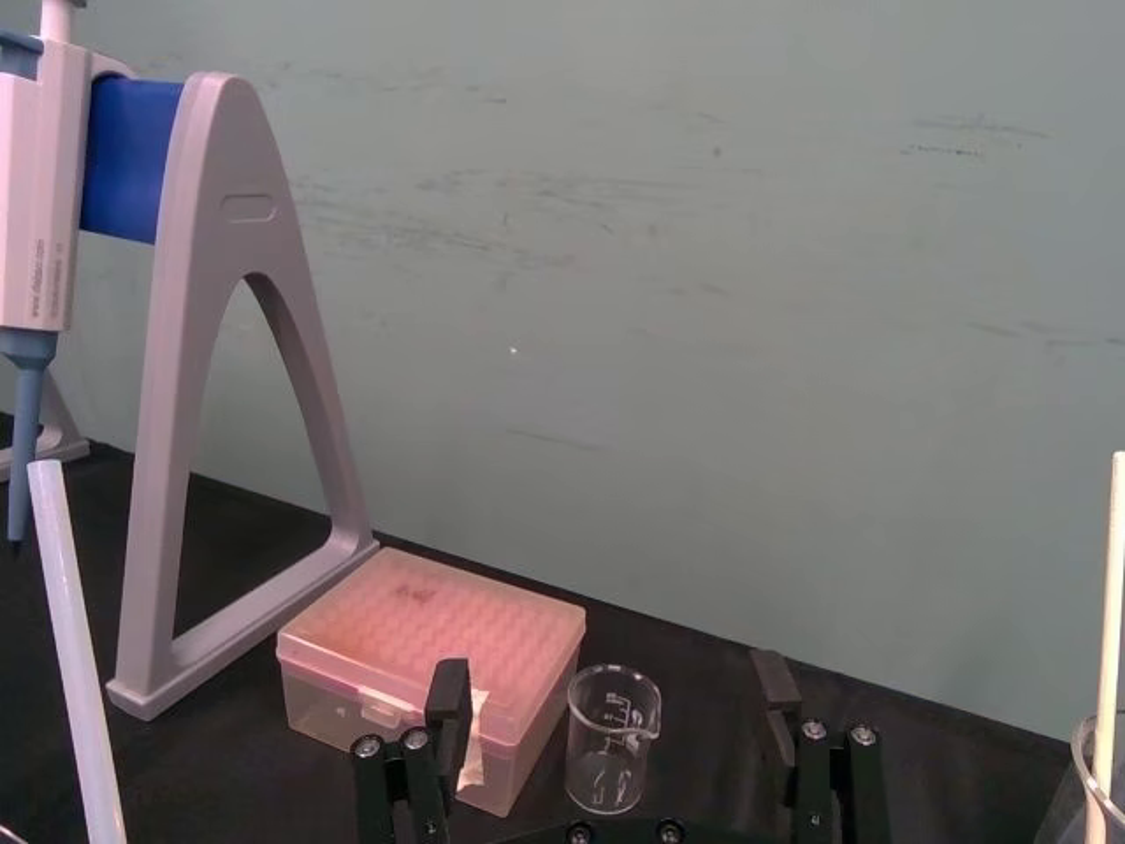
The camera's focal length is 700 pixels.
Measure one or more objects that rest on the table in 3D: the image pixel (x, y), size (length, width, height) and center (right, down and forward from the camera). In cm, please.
1. pink pipette tip box: [362, 658], [11.5, 7.8, 5.2], [-5.6, 11.6, 31.5] cm
2. small glass beaker: [614, 709], [3.7, 3.1, 4.6], [1.9, 13.6, 29.1] cm

